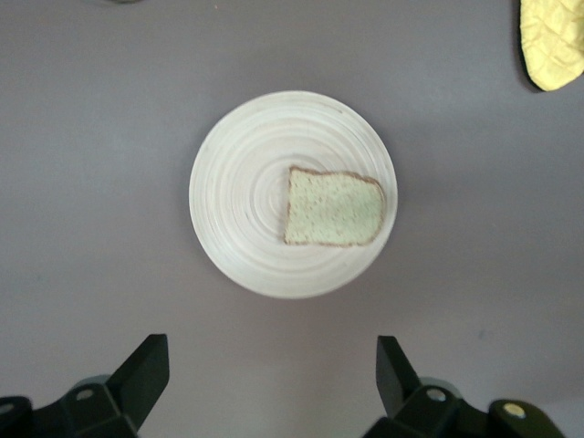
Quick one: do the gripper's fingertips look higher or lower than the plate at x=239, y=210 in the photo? Lower.
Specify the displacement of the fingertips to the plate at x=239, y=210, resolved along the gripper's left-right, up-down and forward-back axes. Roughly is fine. 7 centimetres left, 5 centimetres up, 38 centimetres forward.
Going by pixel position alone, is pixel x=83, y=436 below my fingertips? Yes.
